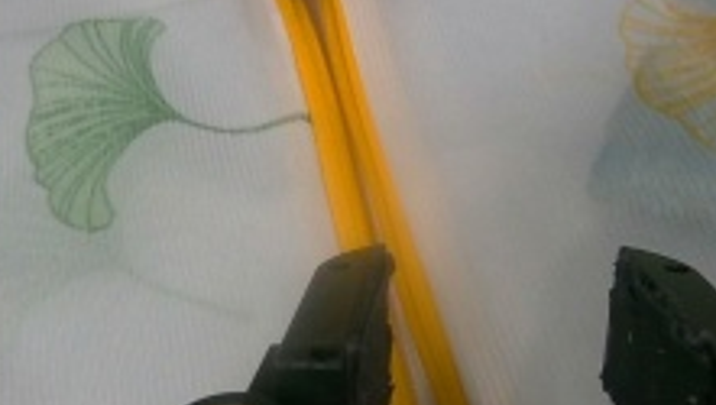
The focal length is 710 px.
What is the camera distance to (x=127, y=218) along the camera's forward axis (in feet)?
0.49

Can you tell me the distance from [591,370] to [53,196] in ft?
0.37

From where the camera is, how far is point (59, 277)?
0.471 ft

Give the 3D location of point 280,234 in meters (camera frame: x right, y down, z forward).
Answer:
(-0.015, 0.007, 0.145)

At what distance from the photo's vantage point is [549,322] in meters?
0.13

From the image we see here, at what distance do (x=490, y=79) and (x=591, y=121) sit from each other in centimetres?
2.5

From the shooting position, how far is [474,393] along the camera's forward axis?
4.93 inches

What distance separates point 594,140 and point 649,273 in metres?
0.07

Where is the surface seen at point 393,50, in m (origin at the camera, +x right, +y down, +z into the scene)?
(0.009, -0.035, 0.167)

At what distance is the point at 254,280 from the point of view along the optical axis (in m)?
0.14

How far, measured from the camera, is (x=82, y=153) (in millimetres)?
157

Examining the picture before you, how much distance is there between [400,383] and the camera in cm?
12.7

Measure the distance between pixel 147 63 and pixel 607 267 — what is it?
11.1 cm

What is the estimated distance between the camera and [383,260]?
0.10 meters

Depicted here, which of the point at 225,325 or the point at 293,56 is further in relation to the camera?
the point at 293,56

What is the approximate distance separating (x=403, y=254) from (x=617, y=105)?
0.194ft

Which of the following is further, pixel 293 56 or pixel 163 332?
pixel 293 56

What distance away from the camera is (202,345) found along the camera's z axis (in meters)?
0.14

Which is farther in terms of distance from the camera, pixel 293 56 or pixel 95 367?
pixel 293 56

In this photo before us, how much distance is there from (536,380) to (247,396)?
0.07 m

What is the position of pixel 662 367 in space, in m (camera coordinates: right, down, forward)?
(0.036, 0.020, 0.079)
